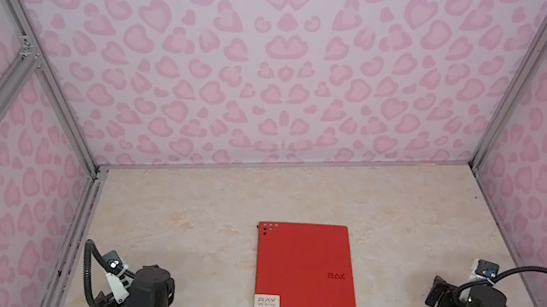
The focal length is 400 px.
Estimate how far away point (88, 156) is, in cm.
121.3
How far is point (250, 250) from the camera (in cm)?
104.3
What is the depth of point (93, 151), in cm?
122.8
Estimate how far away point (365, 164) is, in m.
1.252
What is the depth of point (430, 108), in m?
1.118
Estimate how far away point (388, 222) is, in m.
1.098
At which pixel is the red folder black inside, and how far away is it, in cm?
(304, 287), 96.3 cm
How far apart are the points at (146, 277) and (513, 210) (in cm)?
99.5
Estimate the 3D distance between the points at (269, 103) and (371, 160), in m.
0.390
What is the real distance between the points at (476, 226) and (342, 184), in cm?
37.7
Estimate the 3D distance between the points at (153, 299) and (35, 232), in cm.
53.1
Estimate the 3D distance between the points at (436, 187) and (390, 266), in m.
0.324
